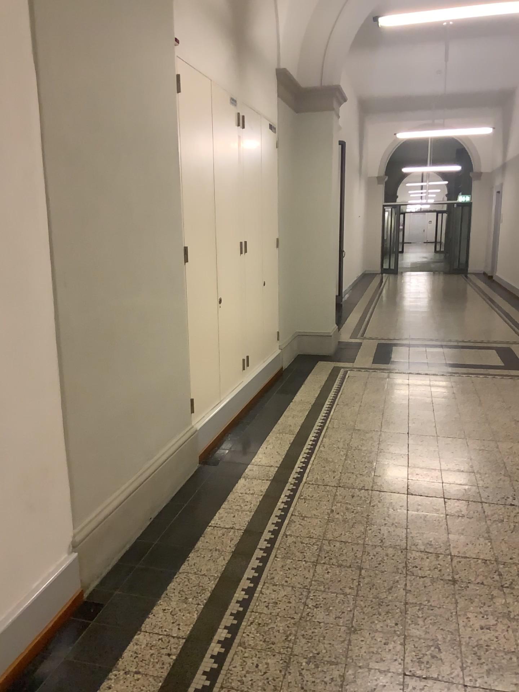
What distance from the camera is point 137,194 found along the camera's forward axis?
2.88 meters

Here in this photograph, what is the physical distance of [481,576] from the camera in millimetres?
2523

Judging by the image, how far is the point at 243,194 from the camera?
15.4 feet

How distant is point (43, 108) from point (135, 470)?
69.5 inches

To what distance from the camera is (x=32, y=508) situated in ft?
7.00

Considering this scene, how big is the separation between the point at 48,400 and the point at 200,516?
1.26 metres

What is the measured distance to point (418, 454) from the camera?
3855 millimetres

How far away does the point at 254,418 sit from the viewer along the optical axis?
4672 millimetres

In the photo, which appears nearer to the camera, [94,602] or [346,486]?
[94,602]

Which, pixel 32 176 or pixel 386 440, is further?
pixel 386 440

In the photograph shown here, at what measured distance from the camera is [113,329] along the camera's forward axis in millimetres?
2680

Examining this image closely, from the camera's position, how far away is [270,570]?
2.61 meters

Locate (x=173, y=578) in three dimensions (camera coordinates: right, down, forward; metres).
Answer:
(-0.38, 1.07, 2.55)

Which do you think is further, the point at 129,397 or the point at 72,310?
the point at 129,397

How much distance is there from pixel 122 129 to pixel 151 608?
213 cm

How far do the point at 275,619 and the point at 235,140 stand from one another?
3420 mm

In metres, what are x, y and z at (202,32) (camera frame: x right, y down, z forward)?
(-0.36, -2.00, 3.75)

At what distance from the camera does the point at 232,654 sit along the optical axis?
210 centimetres

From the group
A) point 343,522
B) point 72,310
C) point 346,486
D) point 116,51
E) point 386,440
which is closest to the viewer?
point 72,310

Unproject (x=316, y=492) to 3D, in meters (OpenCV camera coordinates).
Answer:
(0.34, 0.90, 3.36)

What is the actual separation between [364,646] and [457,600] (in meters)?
0.49

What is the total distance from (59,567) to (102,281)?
1205mm

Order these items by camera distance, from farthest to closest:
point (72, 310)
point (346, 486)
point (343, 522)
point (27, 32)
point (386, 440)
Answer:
point (386, 440), point (346, 486), point (343, 522), point (72, 310), point (27, 32)
